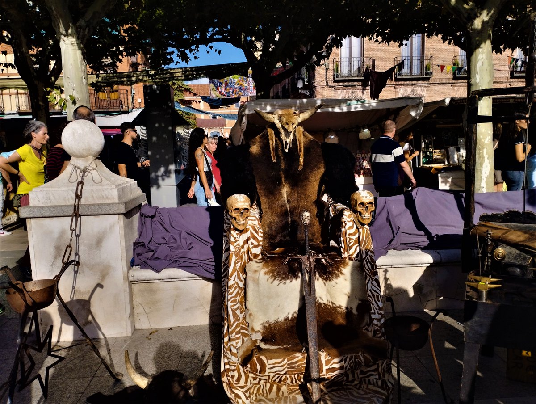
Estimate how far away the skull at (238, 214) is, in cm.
289.3
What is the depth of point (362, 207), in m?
2.986
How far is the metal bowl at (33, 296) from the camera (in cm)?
237.5
